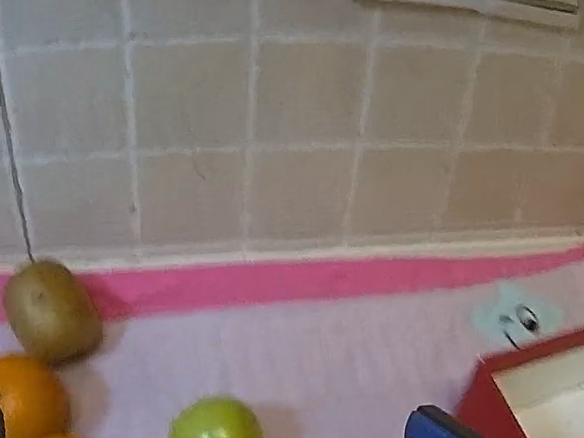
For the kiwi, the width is 5.6 centimeters.
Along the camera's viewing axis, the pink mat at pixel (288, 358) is 39.8 centimeters out.
